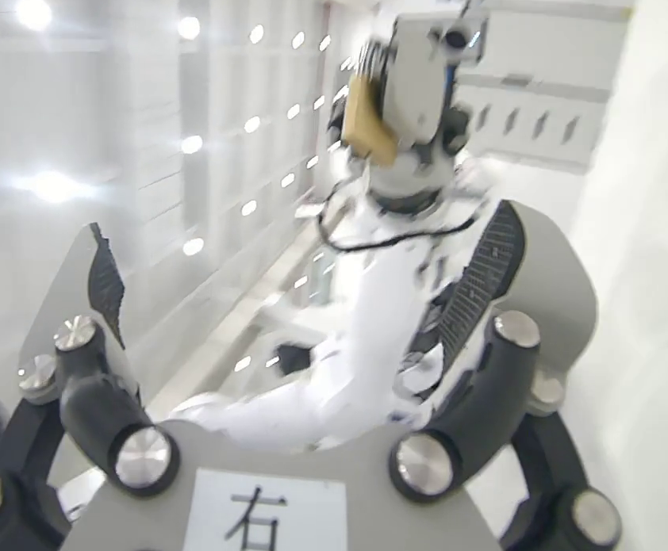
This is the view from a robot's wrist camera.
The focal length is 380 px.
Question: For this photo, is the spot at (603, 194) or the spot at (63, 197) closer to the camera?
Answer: the spot at (603, 194)

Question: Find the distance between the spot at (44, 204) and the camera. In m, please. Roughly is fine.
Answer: 4.5 metres

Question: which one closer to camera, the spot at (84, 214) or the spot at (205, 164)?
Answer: the spot at (84, 214)

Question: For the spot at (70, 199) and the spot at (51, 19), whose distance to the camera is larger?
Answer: the spot at (70, 199)

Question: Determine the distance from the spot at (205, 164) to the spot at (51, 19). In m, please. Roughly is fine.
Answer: 2.9 metres

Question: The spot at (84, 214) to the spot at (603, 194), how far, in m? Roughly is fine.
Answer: 5.9 metres

